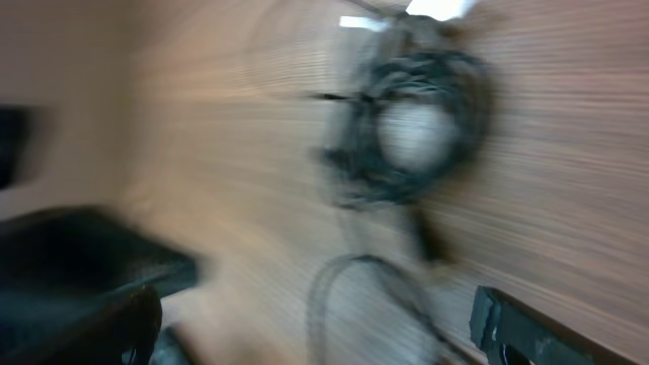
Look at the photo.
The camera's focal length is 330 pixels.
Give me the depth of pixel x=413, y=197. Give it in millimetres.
203 mm.
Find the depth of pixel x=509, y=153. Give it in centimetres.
16.3 cm.
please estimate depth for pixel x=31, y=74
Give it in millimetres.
650 mm.
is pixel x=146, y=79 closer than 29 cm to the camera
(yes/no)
No.
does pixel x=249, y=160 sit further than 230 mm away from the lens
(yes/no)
Yes.
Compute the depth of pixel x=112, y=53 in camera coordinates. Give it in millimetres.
725 mm.
